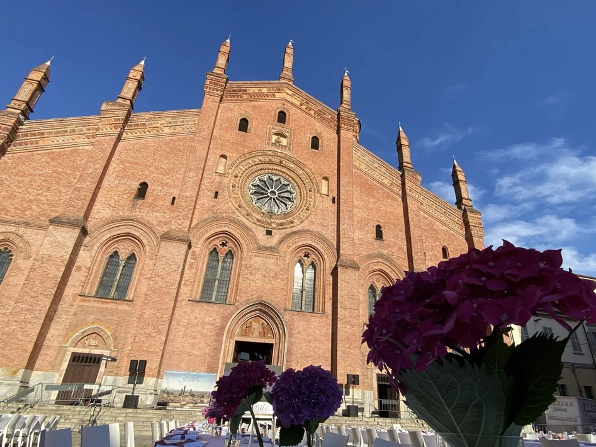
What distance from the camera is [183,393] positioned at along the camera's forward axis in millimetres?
12142

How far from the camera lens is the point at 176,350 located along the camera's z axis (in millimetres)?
12999

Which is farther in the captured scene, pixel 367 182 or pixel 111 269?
pixel 367 182

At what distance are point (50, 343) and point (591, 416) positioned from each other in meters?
23.3

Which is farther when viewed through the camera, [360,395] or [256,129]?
[256,129]

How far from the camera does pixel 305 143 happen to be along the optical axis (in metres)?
19.2

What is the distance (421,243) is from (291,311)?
7.18 metres

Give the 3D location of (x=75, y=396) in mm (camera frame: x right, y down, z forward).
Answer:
(-6938, 5458, 11881)

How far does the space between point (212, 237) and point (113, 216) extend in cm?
381

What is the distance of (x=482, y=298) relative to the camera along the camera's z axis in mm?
872

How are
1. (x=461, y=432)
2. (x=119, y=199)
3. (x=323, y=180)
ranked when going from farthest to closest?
(x=323, y=180), (x=119, y=199), (x=461, y=432)

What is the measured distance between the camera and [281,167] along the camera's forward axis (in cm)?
1810

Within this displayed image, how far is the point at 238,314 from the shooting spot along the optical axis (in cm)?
1419

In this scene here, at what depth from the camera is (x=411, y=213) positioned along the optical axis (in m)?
18.2

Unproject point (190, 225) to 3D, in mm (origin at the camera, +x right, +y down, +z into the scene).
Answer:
(-4295, 83, 15251)

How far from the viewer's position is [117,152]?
16446mm

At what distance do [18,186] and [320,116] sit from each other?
1373 centimetres

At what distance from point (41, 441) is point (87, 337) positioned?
456 inches

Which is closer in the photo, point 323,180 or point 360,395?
point 360,395

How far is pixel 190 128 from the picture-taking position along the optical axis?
1777 centimetres

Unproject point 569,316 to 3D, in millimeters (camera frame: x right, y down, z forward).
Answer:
(625, 215, 810)

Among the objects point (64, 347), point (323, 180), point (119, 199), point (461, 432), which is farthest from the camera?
point (323, 180)

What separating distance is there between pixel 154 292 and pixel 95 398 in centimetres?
361
